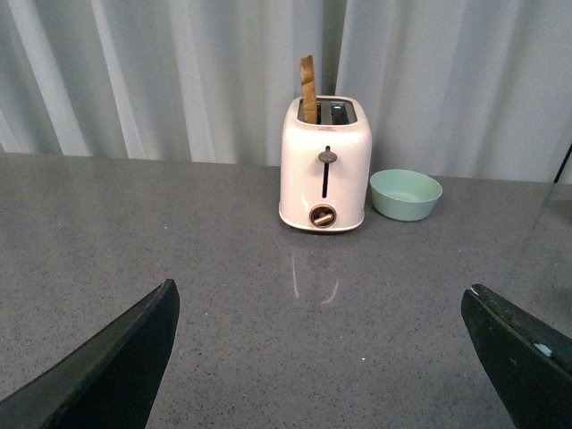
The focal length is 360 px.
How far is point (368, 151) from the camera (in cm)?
49.2
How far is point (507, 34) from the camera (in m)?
0.60
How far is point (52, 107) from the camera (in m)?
0.75
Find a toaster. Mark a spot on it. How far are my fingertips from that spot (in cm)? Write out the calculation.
Where the fingertips would meet: at (316, 294), depth ≈ 10.2 cm
Toaster: at (326, 155), depth ≈ 45.3 cm
Ahead = object depth − fingertip depth = 45.3 − 10.2 = 35.1 cm
Right of the fingertips ≈ 4.3 cm
Down from the fingertips ≈ -10.2 cm
Total distance = √(ahead² + right² + down²) = √(35.1² + 4.3² + (-10.2)²) = 36.8 cm
